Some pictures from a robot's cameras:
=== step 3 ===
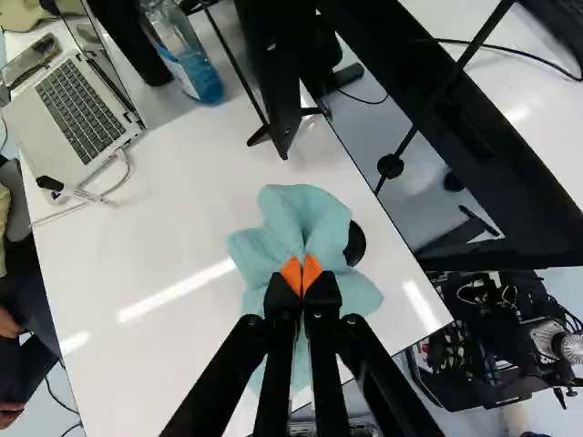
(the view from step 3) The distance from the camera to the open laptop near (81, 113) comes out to 43.4 cm.
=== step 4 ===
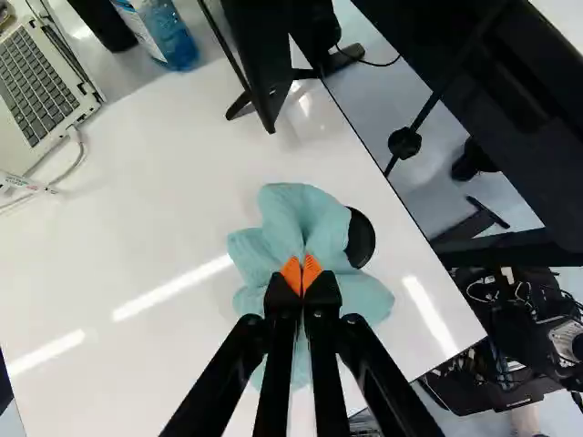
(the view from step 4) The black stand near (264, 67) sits 20.1 cm from the camera.
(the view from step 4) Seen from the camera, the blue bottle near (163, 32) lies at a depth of 29.3 cm.
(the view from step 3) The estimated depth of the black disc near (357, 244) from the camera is 36.1 cm.
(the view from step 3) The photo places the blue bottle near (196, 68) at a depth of 36.2 cm.
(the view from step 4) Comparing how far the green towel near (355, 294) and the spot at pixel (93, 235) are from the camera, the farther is the spot at pixel (93, 235).
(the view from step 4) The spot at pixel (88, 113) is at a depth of 33.5 cm.
